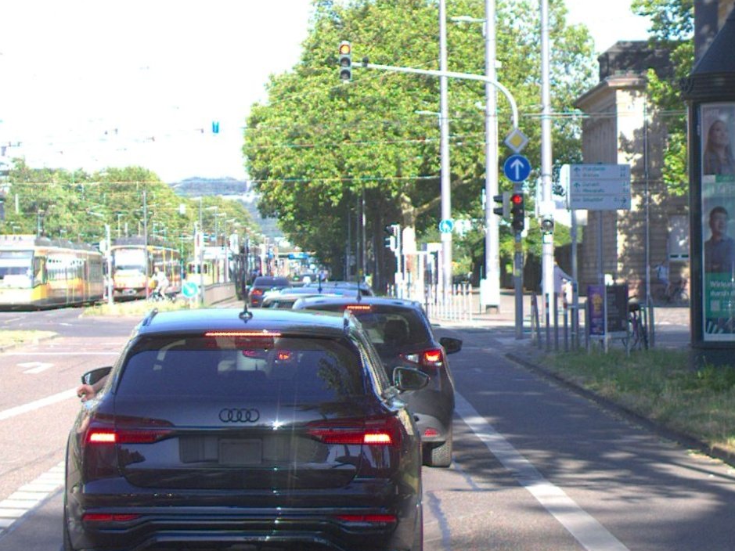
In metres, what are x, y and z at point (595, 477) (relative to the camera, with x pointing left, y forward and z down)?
(-1.90, 22.39, 1.67)

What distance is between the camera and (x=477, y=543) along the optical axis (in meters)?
16.4

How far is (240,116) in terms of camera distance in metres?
72.2

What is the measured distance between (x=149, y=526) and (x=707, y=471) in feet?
34.2

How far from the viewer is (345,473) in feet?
43.7

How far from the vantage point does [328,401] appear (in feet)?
43.9

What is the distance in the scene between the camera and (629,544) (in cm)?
1634

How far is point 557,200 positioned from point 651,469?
49797 millimetres

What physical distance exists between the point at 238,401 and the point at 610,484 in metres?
8.53

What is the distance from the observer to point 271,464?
1321 centimetres

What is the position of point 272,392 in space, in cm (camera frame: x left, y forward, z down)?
(47, 1330, 58)

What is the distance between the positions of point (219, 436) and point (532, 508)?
6.24 m

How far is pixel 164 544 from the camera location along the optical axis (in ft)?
43.7

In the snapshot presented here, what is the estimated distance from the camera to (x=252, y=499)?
13154 millimetres

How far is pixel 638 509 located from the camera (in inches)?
747

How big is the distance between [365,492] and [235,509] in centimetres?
66

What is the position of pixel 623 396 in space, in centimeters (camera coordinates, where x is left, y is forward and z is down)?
(-329, 3448, 154)
